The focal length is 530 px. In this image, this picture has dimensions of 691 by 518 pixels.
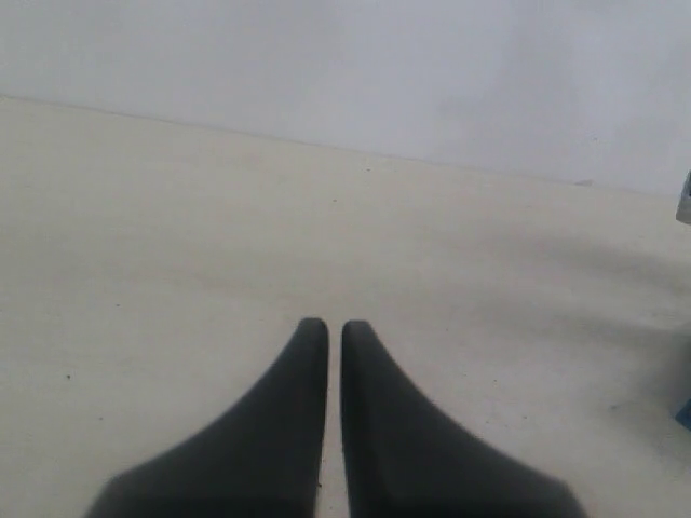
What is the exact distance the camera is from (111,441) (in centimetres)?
27.3

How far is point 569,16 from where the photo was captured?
577 mm

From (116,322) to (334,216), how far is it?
23.2 centimetres

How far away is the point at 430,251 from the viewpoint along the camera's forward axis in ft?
1.610

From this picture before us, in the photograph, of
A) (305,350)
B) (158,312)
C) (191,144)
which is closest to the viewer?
(305,350)

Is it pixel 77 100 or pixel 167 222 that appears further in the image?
pixel 77 100

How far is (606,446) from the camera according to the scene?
33.1 cm

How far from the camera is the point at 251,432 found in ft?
0.227

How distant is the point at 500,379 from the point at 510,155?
1.259 feet

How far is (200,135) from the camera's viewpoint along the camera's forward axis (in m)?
0.626

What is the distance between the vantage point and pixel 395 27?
58.2 cm

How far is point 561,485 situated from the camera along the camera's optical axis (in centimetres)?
30.2

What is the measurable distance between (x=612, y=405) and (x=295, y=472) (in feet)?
1.206

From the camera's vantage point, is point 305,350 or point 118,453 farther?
point 118,453

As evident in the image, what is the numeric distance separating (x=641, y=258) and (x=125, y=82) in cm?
59.4

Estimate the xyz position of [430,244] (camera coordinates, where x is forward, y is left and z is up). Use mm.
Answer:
(502, -82, -9)

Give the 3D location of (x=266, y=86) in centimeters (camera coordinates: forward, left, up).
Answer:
(62.2, 9.0, 17.3)

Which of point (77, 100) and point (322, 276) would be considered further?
point (77, 100)

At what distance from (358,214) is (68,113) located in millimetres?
359

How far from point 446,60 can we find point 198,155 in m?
0.297

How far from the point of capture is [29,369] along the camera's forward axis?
11.87 inches

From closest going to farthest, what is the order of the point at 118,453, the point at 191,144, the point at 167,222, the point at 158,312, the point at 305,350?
the point at 305,350
the point at 118,453
the point at 158,312
the point at 167,222
the point at 191,144

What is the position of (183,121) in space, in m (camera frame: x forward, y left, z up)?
(0.646, 0.194, 0.138)
